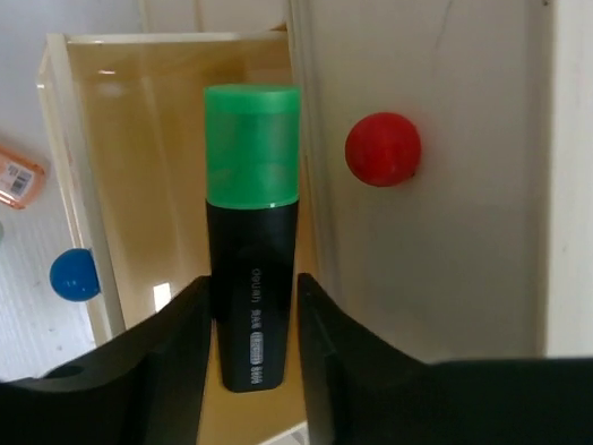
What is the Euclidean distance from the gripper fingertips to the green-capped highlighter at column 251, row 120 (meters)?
I estimate 0.058 meters.
